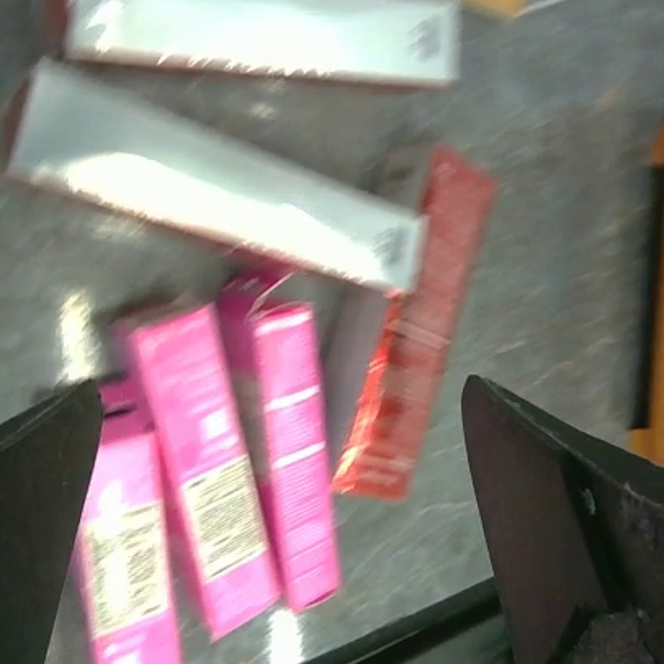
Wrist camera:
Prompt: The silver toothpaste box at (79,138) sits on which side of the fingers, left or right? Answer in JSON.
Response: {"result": "left"}

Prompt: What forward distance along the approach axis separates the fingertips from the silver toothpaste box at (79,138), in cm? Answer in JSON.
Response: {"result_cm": 10.7}

